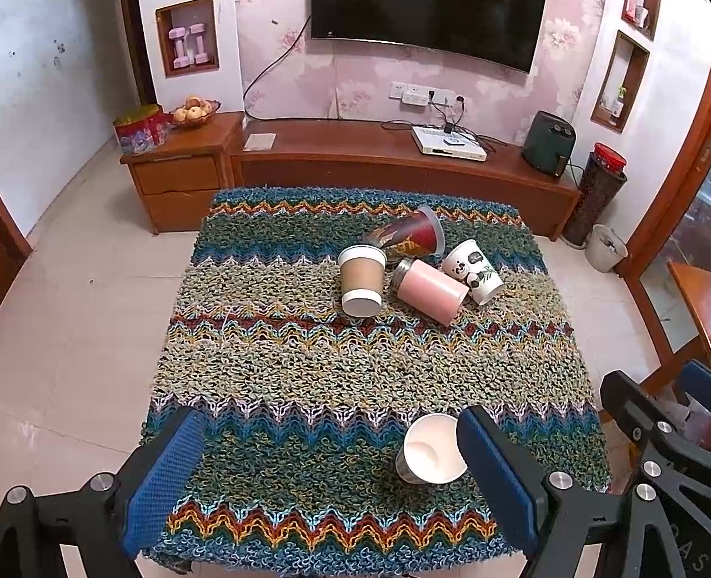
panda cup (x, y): (474, 270)
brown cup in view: Yes
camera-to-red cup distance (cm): 51.8
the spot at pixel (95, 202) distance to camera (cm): 167.3
